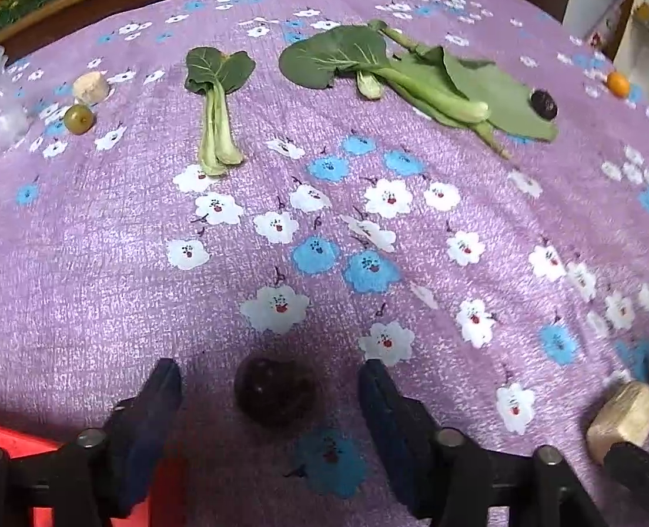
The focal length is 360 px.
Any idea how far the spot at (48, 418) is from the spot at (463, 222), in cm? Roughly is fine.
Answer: approx 22 centimetres
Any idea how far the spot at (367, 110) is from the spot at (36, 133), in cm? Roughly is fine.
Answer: approx 27 centimetres
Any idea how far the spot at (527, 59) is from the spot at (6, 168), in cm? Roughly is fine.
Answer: approx 51 centimetres
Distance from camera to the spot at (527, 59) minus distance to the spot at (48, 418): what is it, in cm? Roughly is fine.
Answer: By about 18 centimetres.
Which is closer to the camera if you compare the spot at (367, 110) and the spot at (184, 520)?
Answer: The spot at (184, 520).
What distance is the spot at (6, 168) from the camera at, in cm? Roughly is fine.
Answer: It's about 20 centimetres away.
